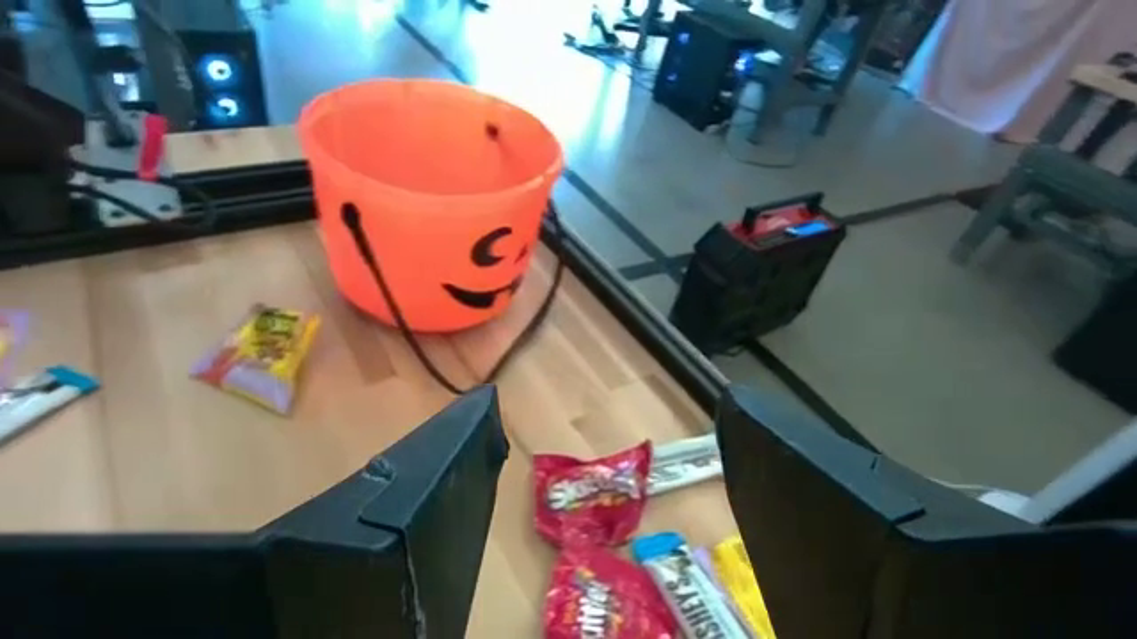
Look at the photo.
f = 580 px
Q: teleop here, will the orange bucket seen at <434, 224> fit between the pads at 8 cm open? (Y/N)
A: N
